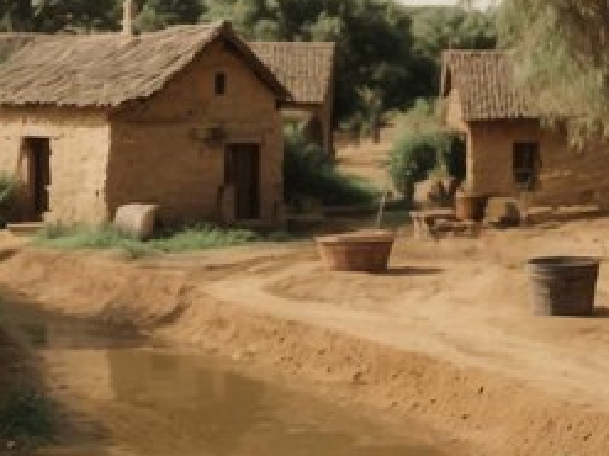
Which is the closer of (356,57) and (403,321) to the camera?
(403,321)

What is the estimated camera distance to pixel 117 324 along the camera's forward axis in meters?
19.7

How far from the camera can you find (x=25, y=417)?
13.5m

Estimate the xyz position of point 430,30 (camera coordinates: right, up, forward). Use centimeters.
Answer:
(574, 907, 5565)

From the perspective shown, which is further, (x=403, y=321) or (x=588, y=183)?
(x=588, y=183)

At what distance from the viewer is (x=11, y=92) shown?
2617cm

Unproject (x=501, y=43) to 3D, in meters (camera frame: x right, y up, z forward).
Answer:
(2.95, 2.78, 18.28)

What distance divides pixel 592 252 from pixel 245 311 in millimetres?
7717

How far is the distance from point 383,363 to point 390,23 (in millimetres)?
32776

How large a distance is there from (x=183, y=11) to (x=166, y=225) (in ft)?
100

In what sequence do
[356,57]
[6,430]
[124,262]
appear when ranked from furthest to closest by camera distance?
[356,57] > [124,262] > [6,430]

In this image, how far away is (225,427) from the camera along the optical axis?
46.1 feet

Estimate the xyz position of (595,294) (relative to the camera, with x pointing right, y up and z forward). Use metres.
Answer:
(4.26, -0.97, 18.10)

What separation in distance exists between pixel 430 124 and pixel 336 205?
23.3 feet

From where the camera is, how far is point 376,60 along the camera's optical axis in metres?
46.3

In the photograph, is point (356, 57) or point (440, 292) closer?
point (440, 292)

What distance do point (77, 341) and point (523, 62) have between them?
7.98 m

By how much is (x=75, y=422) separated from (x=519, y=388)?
511cm

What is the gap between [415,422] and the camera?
14151 millimetres

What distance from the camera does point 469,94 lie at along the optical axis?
2887cm

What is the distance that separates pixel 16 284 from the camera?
72.0ft

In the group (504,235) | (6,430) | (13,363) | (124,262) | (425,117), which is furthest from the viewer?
(425,117)

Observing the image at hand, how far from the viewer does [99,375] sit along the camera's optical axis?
53.7ft
